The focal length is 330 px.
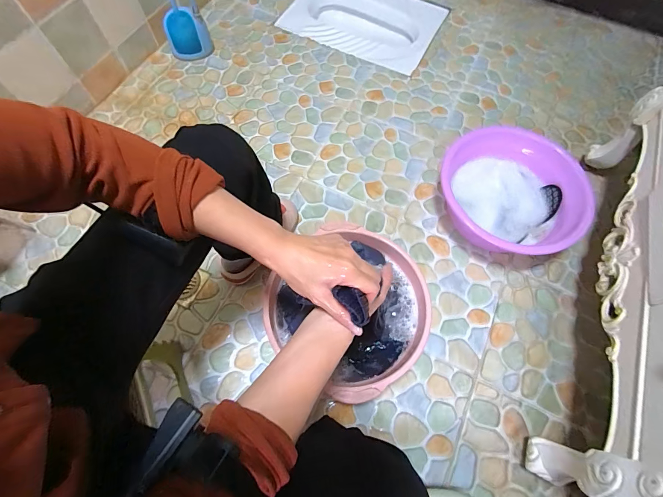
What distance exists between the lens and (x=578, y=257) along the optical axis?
2.809 feet

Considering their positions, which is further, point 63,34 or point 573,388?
point 63,34

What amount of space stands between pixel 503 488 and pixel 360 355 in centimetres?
38.5

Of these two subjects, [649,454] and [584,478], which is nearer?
[649,454]

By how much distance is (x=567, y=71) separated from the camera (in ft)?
3.657

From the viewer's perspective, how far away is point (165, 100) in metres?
1.000

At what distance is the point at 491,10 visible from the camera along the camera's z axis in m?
1.244

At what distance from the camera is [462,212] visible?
0.782 metres

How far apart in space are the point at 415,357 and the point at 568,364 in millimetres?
406

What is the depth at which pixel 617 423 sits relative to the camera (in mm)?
507

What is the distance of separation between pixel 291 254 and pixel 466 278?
0.622 m

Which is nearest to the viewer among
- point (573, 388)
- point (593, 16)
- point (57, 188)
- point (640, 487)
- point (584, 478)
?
point (57, 188)

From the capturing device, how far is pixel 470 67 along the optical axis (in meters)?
1.132

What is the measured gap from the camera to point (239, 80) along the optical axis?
3.493 feet

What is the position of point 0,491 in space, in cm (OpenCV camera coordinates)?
(-18.1, 13.3, 17.7)

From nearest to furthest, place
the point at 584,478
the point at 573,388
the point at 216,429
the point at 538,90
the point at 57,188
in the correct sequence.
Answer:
the point at 57,188, the point at 216,429, the point at 584,478, the point at 573,388, the point at 538,90

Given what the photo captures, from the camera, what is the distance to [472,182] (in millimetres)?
859

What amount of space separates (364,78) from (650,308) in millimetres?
967

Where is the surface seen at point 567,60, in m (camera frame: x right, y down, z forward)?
(0.827, -0.660, 1.141)

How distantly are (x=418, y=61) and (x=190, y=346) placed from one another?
3.795 feet

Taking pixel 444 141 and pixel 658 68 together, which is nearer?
pixel 444 141

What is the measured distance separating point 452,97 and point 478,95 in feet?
0.280

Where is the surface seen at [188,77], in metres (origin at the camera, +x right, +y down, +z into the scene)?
(-0.464, -0.555, 1.055)
